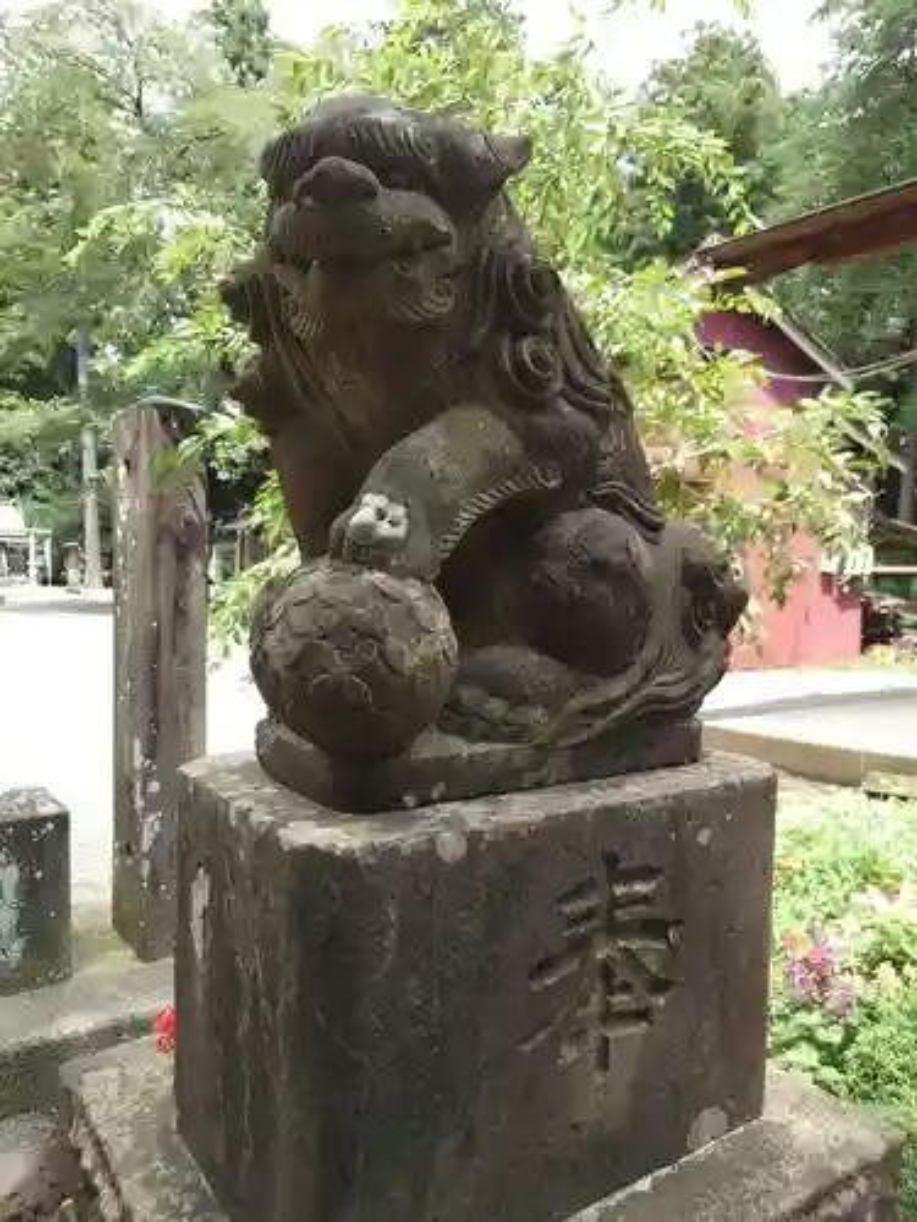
Query: Judging from the image, how far is the komainu statue near (451, 463) from the small stone marker near (157, 663)? Use meters. Number only.
Result: 1.22
Query: Judging from the image, how far is the decorative ball near (353, 658) from the surface at (15, 917)? Use meters. Number only.
Result: 1.28
Query: Judging from the image, how far is the surface at (548, 145) from the surface at (815, 873)? Use meters. Number only.
Result: 1.65
Query: Estimate the distance from the camera to the decorative ball near (353, 658). Use meters. Number only.
Result: 1.48
Query: How far from the camera would you say the komainu statue is? Use meters. Number only.
Result: 1.60
Query: In terms of distance to the camera, which is greater: the surface at (548, 145) or the small stone marker near (157, 663)?
Result: surface at (548, 145)
Query: At what distance from the camera does the surface at (815, 873) appear? Use meters. Number only.
Result: 3.26
